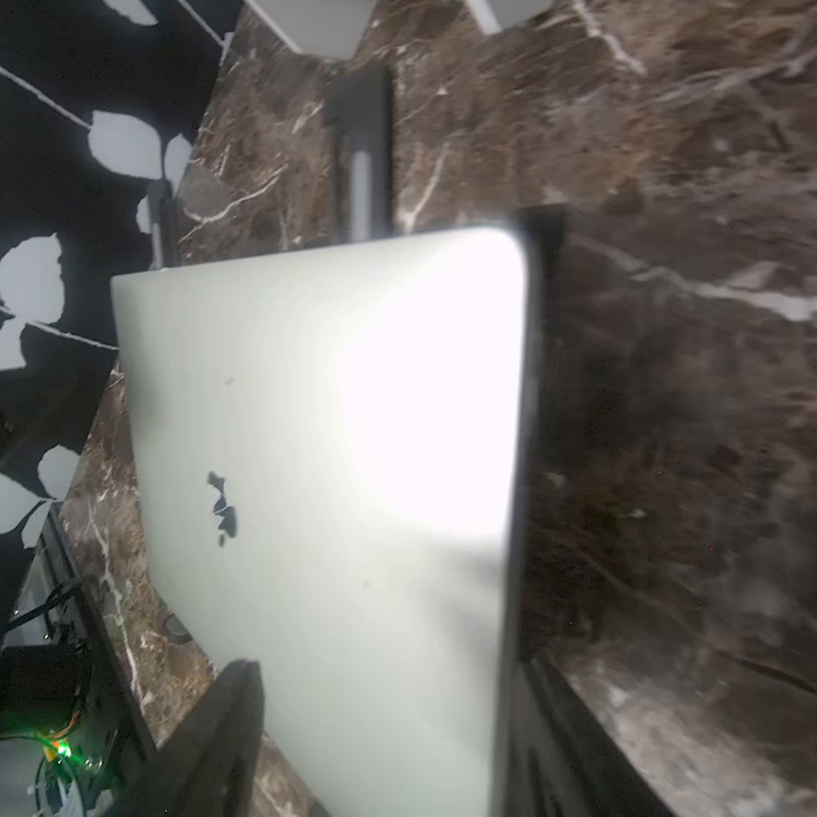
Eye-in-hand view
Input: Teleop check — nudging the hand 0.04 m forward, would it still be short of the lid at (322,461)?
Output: yes
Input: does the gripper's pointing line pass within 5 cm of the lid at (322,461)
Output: yes
